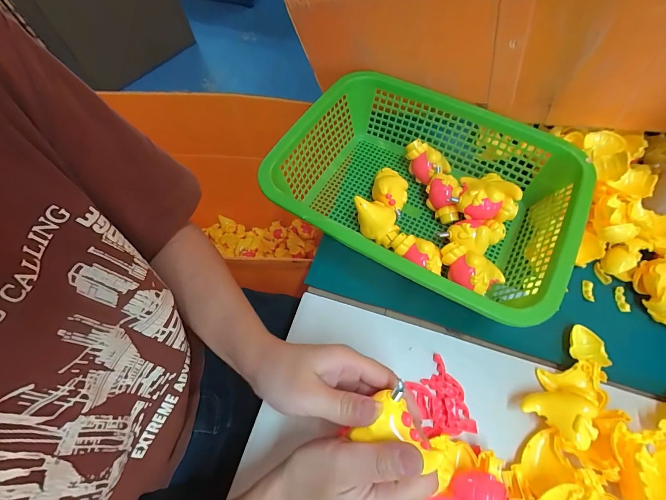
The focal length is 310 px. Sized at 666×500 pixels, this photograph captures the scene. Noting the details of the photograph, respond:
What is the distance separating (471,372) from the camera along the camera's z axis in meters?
0.351

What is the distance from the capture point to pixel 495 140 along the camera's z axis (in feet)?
1.393

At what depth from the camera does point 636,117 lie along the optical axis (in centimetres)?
37.6

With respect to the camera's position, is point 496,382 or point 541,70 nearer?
point 496,382

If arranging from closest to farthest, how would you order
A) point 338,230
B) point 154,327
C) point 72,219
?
point 72,219
point 154,327
point 338,230

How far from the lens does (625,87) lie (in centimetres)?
35.8

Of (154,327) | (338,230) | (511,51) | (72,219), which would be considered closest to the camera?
(72,219)

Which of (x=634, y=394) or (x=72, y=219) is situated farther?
(x=634, y=394)

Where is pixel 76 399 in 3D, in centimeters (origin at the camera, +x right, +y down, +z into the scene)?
(-17.4, 10.2, 21.0)

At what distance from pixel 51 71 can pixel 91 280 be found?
133 millimetres

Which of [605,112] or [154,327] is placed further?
[605,112]

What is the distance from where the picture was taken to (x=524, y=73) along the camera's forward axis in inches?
15.44

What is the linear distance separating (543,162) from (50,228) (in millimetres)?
514

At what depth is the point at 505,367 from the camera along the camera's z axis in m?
0.350

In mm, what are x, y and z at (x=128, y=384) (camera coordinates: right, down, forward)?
(-166, 109, 250)

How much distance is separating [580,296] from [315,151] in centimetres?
39.6

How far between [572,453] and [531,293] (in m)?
0.156

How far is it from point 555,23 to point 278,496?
1.695 feet

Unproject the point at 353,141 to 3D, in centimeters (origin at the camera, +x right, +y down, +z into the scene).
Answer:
(3.4, -17.9, 50.8)

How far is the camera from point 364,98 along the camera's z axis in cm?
46.8

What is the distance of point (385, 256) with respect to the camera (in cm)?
31.8

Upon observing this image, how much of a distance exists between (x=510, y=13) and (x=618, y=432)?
0.426 m

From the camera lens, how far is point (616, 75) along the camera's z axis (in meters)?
0.352
